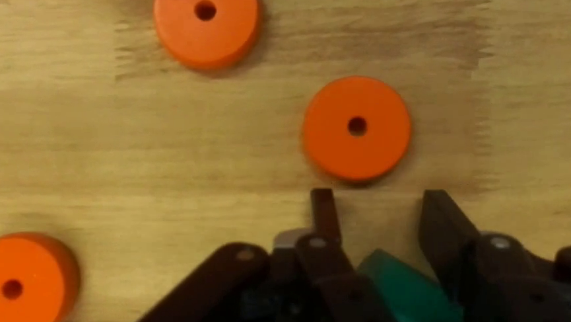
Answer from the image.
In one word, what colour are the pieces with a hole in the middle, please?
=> Orange
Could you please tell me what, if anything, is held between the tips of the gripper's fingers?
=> Nothing between the fingertips
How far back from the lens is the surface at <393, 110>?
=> 16.5cm
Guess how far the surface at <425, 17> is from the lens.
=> 17.5cm
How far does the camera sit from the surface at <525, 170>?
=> 17.4cm
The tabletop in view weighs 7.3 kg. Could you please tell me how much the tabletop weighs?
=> 7.3 kg
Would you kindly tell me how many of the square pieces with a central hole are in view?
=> They're round, not square; three are visible
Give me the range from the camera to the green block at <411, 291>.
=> 14.8cm
